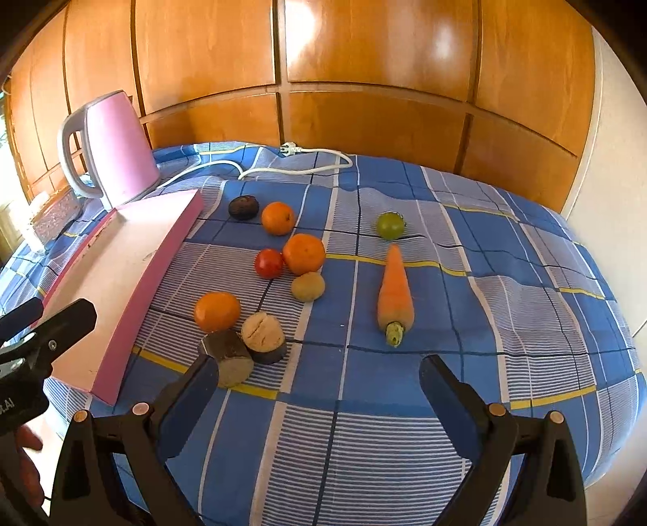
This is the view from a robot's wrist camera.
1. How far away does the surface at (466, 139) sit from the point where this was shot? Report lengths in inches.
15.6 inches
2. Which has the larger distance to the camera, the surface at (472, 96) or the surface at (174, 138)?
the surface at (174, 138)
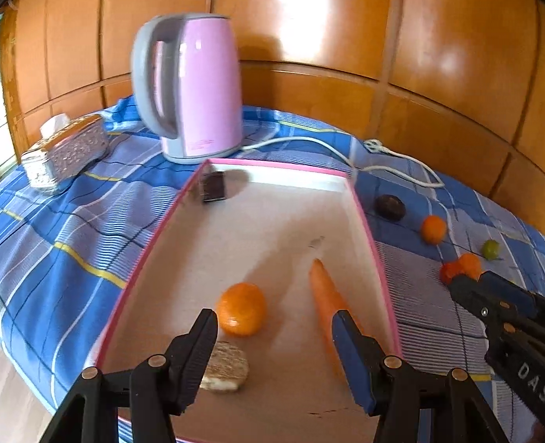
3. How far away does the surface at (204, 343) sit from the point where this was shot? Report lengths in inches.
3.4 inches
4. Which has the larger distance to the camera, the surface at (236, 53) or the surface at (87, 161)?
the surface at (87, 161)
